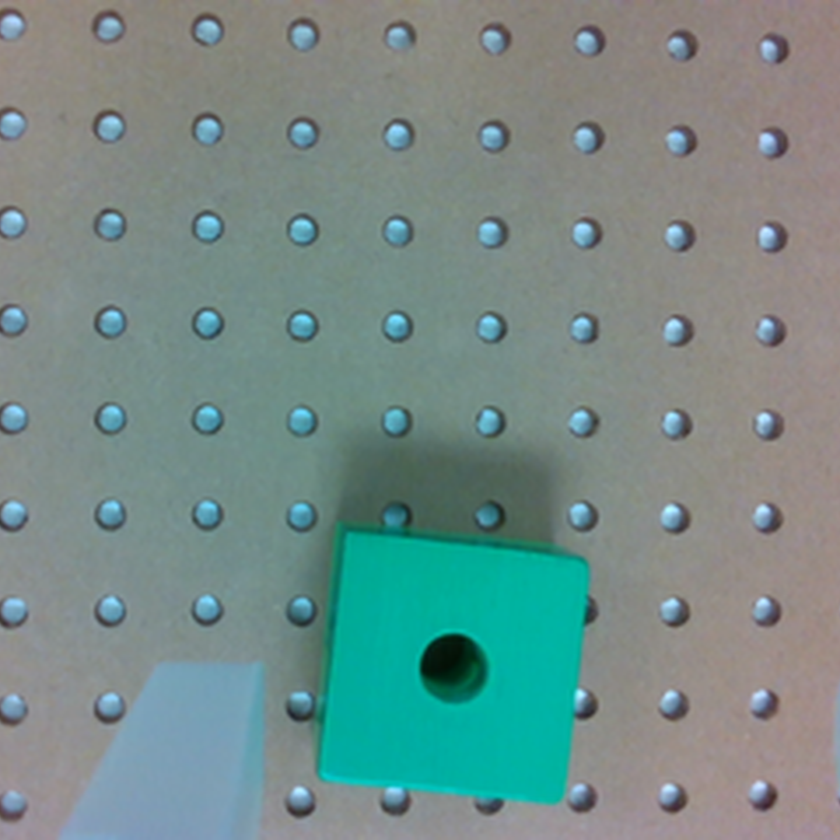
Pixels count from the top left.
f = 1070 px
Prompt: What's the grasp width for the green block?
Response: 6.0 centimeters.

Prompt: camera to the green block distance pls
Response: 25.7 centimeters.

